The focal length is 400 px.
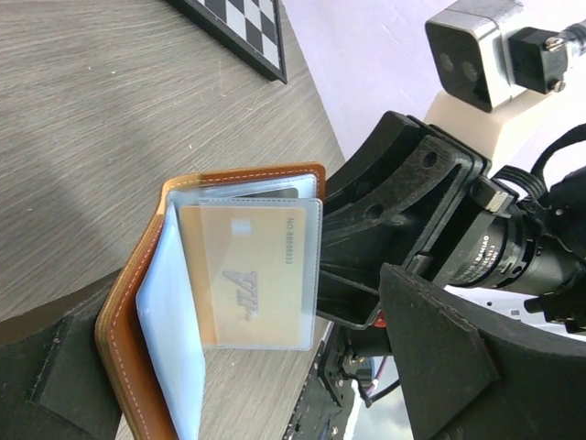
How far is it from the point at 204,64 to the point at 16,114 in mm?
220

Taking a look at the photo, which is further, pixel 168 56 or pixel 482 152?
pixel 168 56

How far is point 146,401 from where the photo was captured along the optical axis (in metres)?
0.104

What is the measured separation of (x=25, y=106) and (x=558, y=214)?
0.316 metres

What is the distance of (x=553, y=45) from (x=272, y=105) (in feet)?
1.336

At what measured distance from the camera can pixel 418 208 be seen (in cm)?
18.3

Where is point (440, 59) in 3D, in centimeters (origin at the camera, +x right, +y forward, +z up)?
(7.1, 19.3, 7.7)

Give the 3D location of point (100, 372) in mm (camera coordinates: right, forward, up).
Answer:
(-50, 99, -40)

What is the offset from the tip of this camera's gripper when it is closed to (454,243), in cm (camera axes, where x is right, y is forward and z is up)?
(8.5, 3.5, 0.8)

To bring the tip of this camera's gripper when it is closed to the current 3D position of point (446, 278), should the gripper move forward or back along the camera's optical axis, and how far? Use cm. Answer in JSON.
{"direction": "forward", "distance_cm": 4.4}

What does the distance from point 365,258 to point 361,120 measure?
54.9cm

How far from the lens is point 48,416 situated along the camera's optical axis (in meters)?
0.077

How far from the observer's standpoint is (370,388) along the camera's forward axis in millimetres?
555

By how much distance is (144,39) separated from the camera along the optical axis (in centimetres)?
34.6

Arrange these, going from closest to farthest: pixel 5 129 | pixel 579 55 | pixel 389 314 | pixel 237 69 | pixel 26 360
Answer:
pixel 26 360 → pixel 389 314 → pixel 579 55 → pixel 5 129 → pixel 237 69

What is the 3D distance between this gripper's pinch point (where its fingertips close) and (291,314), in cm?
2.4

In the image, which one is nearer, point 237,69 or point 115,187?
point 115,187

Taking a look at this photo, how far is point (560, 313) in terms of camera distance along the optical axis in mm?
253

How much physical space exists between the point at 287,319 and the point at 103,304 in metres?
0.078

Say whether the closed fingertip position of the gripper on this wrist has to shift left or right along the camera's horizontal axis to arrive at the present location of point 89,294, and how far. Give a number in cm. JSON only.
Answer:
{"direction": "left", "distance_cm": 4.4}

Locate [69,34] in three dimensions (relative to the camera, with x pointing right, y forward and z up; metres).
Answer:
(-0.164, 0.279, 0.136)

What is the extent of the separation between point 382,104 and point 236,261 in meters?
0.604

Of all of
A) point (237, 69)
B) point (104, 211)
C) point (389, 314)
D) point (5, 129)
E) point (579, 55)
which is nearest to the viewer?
point (389, 314)

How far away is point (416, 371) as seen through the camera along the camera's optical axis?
0.372ft

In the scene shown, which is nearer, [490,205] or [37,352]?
[37,352]

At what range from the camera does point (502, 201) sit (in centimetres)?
16.6

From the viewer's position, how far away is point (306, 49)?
0.676m
